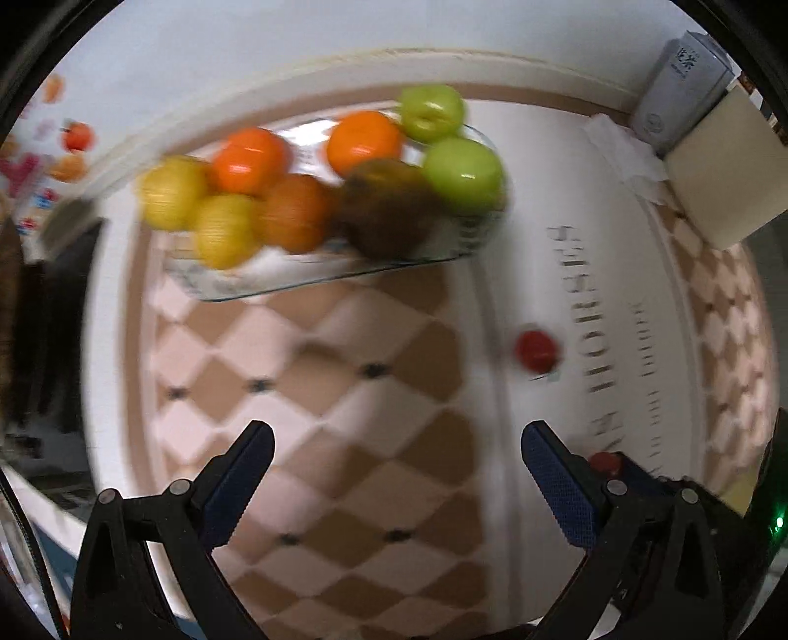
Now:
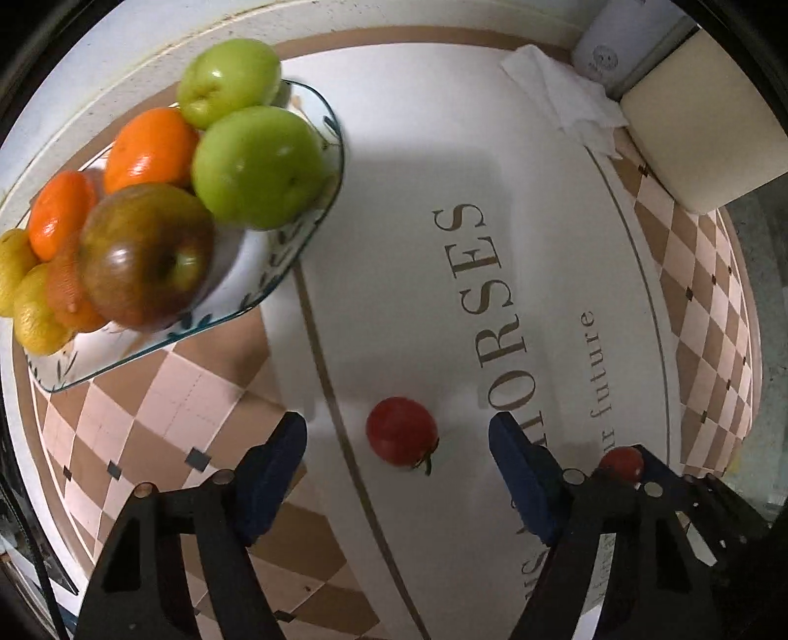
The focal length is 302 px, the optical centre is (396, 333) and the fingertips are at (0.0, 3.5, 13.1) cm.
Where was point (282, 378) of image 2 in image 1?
[458, 313]
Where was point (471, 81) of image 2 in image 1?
[564, 140]
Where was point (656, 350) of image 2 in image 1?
[683, 342]
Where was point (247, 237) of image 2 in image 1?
[440, 217]
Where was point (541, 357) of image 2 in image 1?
[610, 327]
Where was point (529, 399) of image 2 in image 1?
[604, 352]
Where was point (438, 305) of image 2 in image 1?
[551, 284]
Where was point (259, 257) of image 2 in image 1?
[450, 230]
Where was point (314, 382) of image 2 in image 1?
[478, 318]
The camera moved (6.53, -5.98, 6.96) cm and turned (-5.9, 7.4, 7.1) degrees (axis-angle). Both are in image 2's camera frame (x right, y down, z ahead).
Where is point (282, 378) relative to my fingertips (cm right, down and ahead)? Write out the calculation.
Match in image 1: (458, 313)
Lens distortion: small
Corrected for the turn = (458, 313) rotated by (5.9, -7.4, -7.1) degrees = (414, 277)
Parallax in x = 414 - 282 = 132 px
Pixels from centre = 414 - 396 = 18 px
Depth = (focal length × move right - pixels from centre × move ahead) / parallax = (302 × 6.53 - 18 × 6.96) / 132 = (1972.06 - 125.28) / 132 = 1846.78 / 132 = 14.0 cm
Right of the camera ≈ -5.6 cm
Down from the camera ≈ 2.2 cm
Offset = (right, down, depth) - fingertips = (-5.6, 2.2, 14.0) - (0.0, 3.5, 13.1) = (-5.6, -1.3, 0.9) cm
Between the fingers? no
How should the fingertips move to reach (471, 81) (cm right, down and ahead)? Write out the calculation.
Match in image 1: (564, 140)
Lens distortion: too large to triangulate
Estimated depth ≈ 16.3 cm
Right of the camera ≈ 5.6 cm
Down from the camera ≈ -19.0 cm
Offset = (right, down, depth) - fingertips = (5.6, -19.0, 16.3) - (0.0, 3.5, 13.1) = (5.6, -22.5, 3.2) cm
Between the fingers? no
